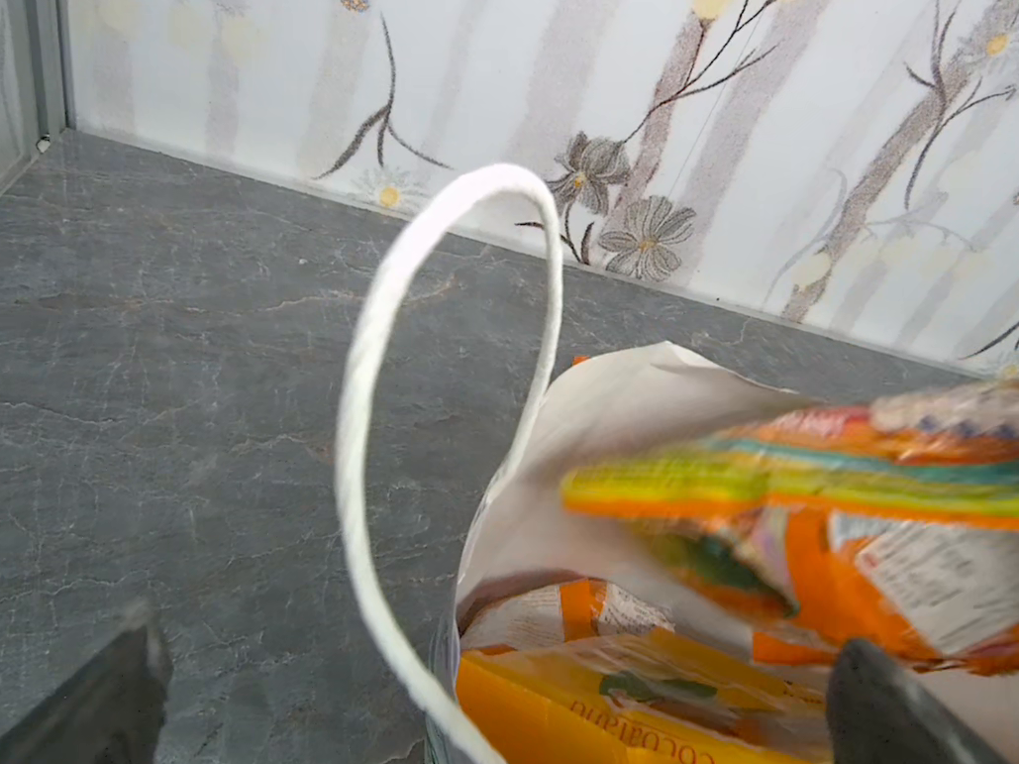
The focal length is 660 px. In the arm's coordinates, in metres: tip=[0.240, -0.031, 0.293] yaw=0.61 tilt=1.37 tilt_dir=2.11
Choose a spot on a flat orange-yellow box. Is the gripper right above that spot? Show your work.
Flat orange-yellow box: pixel (637, 757)
Spot straight below the gripper: below the image
Error right in the image ≈ 0.068 m
Error up in the image ≈ 0.018 m
Image right, in the arm's axes = (cos(yaw), sin(yaw)) = (cos(0.61), sin(0.61)) = (0.820, 0.573)
Image up, in the arm's axes = (-sin(yaw), cos(yaw)) = (-0.573, 0.820)
Move = error right × image right + error up × image up = 0.068 × (0.820, 0.573) + 0.018 × (-0.573, 0.820) = (0.045, 0.054) m
New position = tip + move = (0.240, -0.031) + (0.045, 0.054) = (0.285, 0.023) m
Distance to move = √(0.045² + 0.054²) = 0.070 m
Lined up (within 0.02 m)? 0.070 ≥ 0.02, so no
